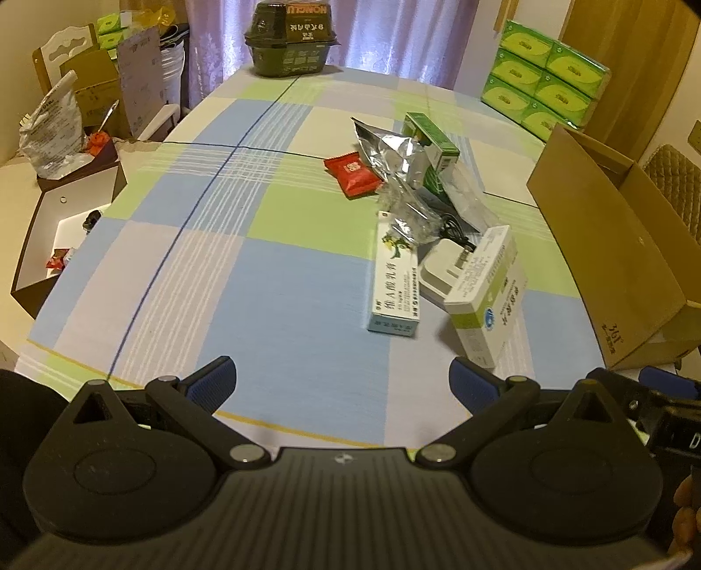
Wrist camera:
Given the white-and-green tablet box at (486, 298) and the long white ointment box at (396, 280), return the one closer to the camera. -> That would be the white-and-green tablet box.
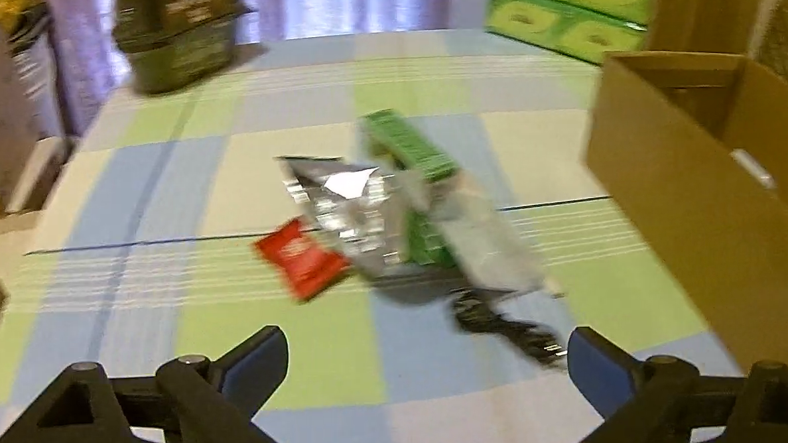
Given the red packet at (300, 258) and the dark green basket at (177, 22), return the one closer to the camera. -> That would be the red packet.
